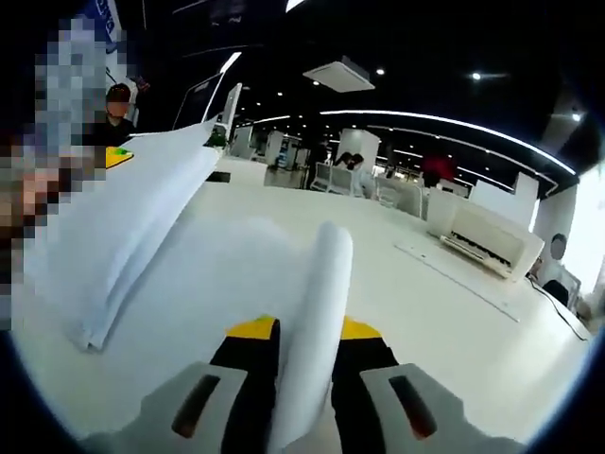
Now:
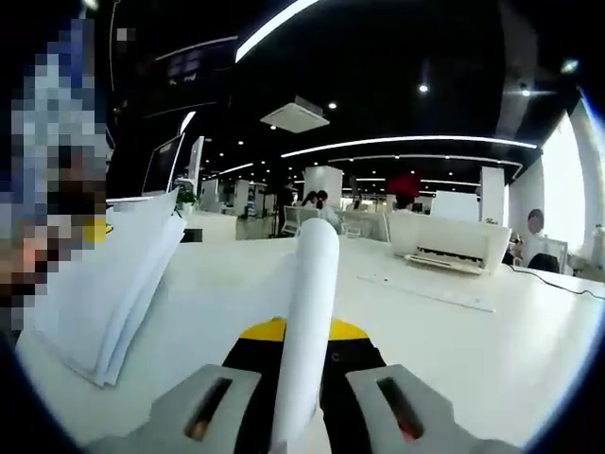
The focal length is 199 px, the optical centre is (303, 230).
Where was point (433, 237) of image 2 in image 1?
[468, 226]
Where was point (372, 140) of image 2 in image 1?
[415, 114]
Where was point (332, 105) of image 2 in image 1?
[379, 71]
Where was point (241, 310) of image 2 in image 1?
[268, 261]
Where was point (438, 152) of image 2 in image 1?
[479, 144]
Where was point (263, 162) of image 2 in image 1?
[300, 116]
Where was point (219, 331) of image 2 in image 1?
[239, 284]
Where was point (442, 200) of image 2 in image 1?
[481, 191]
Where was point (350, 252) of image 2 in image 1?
[384, 220]
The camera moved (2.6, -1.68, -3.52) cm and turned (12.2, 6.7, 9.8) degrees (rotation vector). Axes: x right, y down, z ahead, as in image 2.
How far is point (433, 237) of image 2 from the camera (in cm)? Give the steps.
Match in image 1: (468, 226)
Lens distortion: too large to triangulate
Depth ≈ 53.7 cm
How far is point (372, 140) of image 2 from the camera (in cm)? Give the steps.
Match in image 1: (415, 114)
Lens distortion: too large to triangulate
Depth ≈ 393.5 cm
